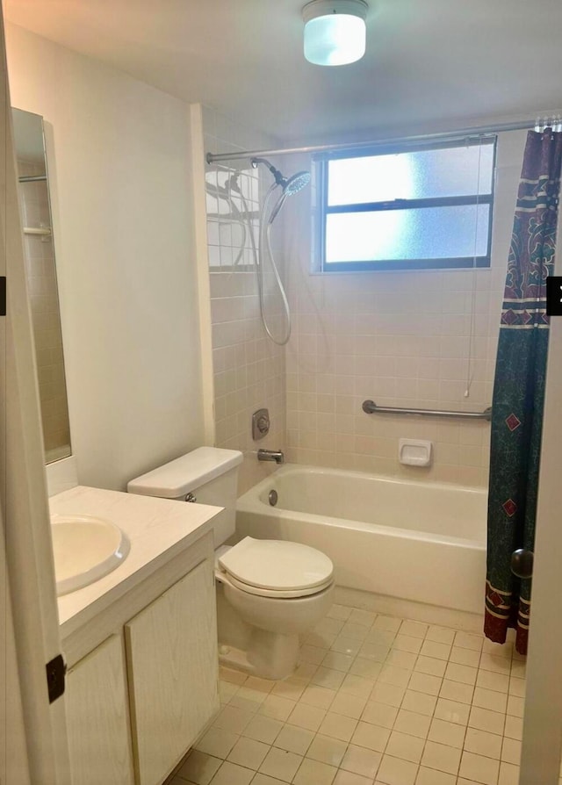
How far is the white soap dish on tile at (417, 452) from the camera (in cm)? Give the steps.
Edges: (398, 454), (432, 454)
True span ≈ 18.1 cm
Apparent span = 432 − 398 = 34 px
Focal length ≈ 580 px
Distance from the camera = focal length × true span / apparent span = 580 × 18.1 / 34 = 308.8 cm
